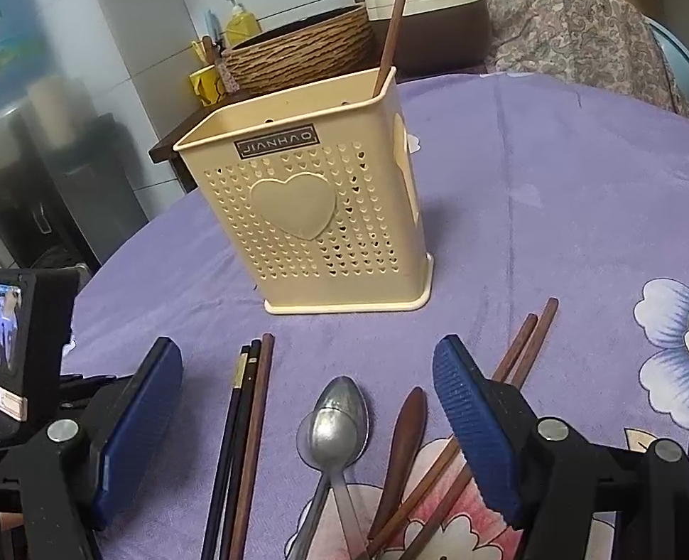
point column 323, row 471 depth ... 22.7cm
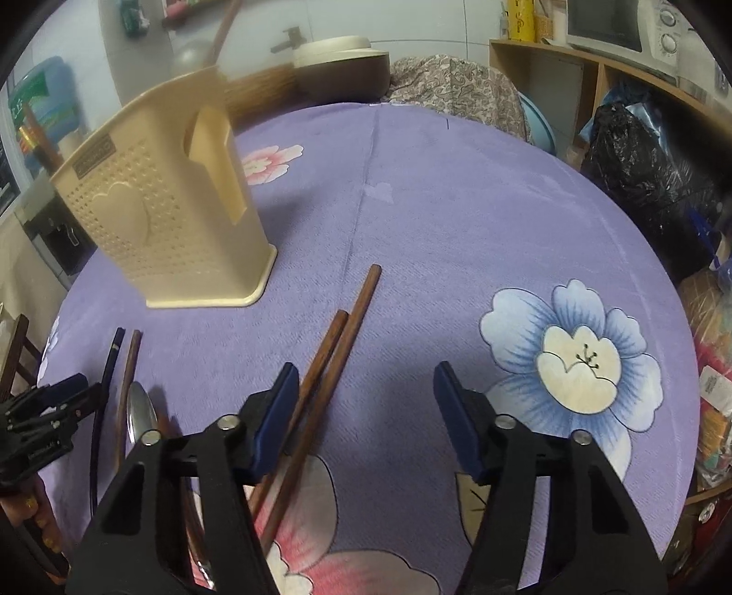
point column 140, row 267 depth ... 16.4cm
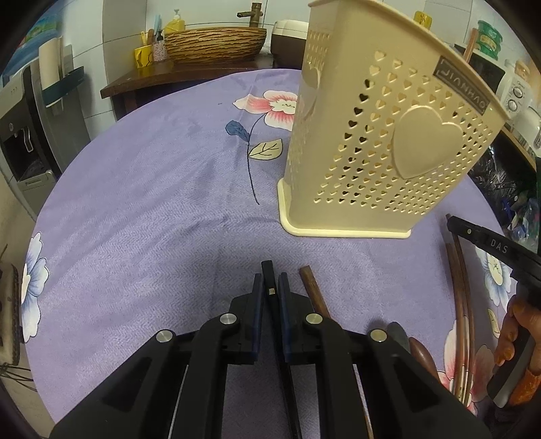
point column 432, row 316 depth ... 12.7cm
